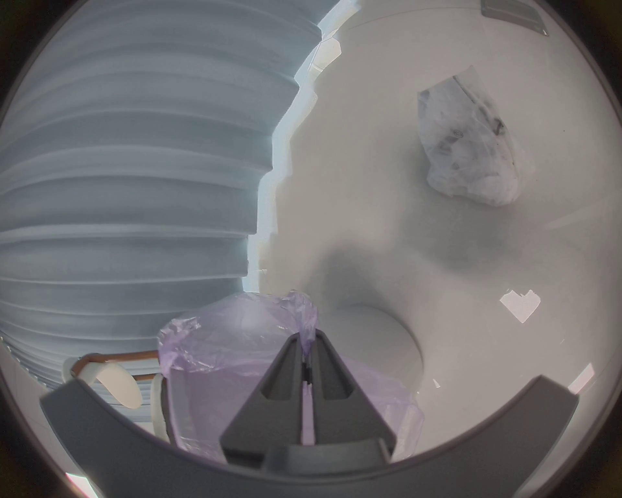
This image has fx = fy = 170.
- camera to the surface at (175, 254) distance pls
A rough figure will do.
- I'd estimate 48 centimeters.
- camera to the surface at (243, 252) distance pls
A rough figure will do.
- I'd estimate 63 centimeters.
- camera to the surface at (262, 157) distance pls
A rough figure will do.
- I'd estimate 43 centimeters.
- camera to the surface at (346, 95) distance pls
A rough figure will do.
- I'd estimate 26 centimeters.
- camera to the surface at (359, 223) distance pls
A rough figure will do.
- I'd estimate 26 centimeters.
